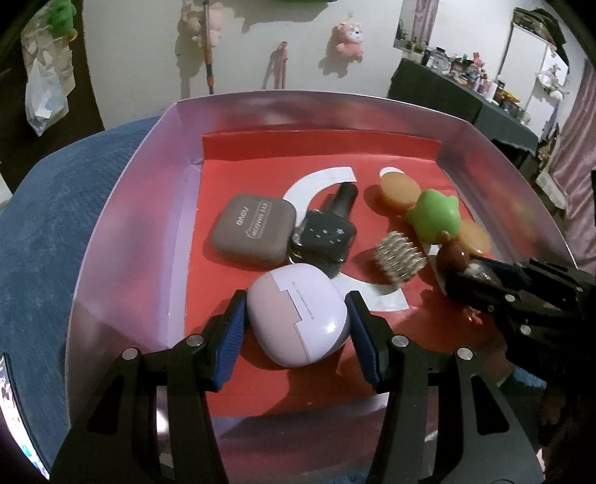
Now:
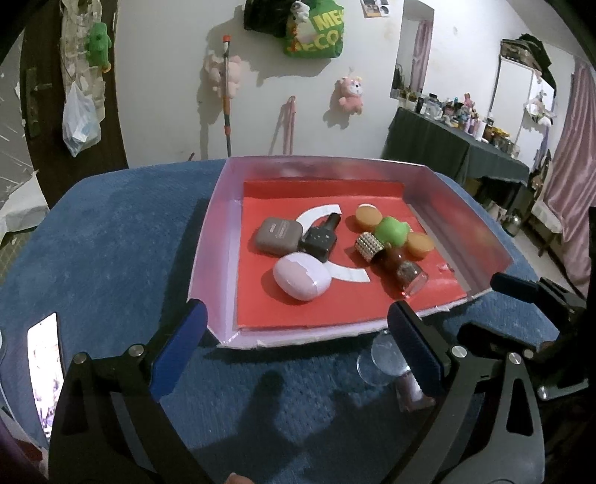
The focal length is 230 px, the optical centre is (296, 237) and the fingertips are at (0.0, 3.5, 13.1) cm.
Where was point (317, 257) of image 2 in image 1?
[323, 267]
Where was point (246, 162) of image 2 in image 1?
[206, 105]
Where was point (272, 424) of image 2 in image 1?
out of view
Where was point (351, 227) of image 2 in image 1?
[373, 206]
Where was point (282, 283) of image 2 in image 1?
[258, 332]
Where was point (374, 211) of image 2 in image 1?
[407, 181]
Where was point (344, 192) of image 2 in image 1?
[356, 148]
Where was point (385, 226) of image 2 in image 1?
[430, 204]
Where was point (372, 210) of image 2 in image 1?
[403, 178]
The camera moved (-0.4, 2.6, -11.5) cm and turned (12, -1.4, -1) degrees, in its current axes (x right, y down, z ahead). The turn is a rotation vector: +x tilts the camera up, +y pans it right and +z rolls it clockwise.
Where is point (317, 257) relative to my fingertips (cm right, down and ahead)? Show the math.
Match in image 1: (323, 267)
Lens distortion: small
Corrected for the turn = (323, 267) rotated by (-12, 1.4, 1) degrees = (329, 319)
Parallax in y = 319 - 257 = 62 px
Pixels from centre = 319 - 237 = 82 px
Depth = (focal length * move down - pixels from centre * move ahead) / parallax = (230 * 2.6 - 82 * (-11.5)) / 62 = (598 - (-943)) / 62 = 1541 / 62 = 24.9 cm
Right of the camera = (x - centre x) * depth / focal length = (317 - 296) * 24.9 / 230 = 2.3 cm
Down from the camera = (y - centre y) * depth / focal length = (257 - 237) * 24.9 / 230 = 2.2 cm
From the fingertips = (right, down, depth) - fingertips = (2.3, 2.2, 24.9) - (0.0, 3.5, 13.1) = (2.3, -1.3, 11.8) cm
Would closing now pinch that exact spot? no
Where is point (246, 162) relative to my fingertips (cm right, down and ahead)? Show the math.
Match in image 1: (206, 105)
Lens distortion: too large to triangulate
Estimated depth ~ 29.1 cm
Right of the camera ~ -6.6 cm
Down from the camera ~ -10.1 cm
From the fingertips = (right, down, depth) - fingertips = (-6.6, -10.1, 29.1) - (0.0, 3.5, 13.1) = (-6.6, -13.6, 16.0) cm
Would closing now pinch that exact spot? no
